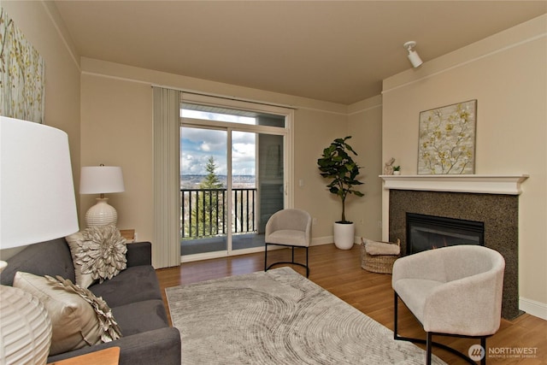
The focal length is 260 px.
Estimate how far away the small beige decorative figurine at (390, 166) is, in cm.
350.6
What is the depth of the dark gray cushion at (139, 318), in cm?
143.3
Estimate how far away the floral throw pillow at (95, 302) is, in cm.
106.8
